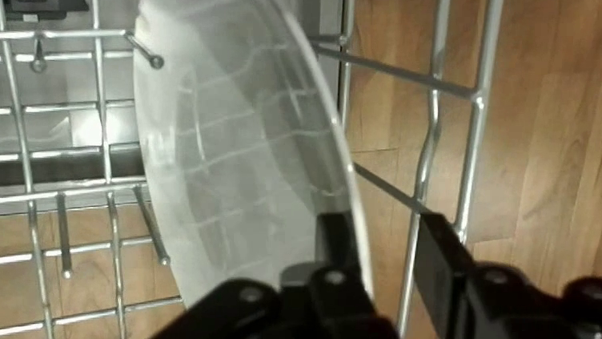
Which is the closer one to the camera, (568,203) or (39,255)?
(39,255)

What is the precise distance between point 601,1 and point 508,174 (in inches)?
14.20

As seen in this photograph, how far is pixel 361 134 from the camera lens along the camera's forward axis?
105.0 cm

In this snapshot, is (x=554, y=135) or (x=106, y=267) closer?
(x=106, y=267)

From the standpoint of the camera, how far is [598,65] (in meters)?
1.180

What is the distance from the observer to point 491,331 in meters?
0.109

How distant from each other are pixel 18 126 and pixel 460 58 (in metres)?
0.902

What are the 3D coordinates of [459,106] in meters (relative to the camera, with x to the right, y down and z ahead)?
(0.291, -0.115, 1.101)

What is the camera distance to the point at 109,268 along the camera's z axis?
3.180ft

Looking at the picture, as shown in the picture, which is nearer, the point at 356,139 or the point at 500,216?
the point at 356,139

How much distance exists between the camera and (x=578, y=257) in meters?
1.336

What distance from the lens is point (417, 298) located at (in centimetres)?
121.2

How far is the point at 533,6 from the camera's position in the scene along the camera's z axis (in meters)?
1.088

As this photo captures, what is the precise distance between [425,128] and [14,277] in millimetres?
750

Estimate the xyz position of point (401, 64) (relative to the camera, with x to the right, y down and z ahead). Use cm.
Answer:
(17.3, -18.1, 103.1)

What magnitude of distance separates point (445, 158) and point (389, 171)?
11.8 centimetres

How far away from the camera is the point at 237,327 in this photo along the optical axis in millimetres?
108

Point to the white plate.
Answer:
(238, 124)
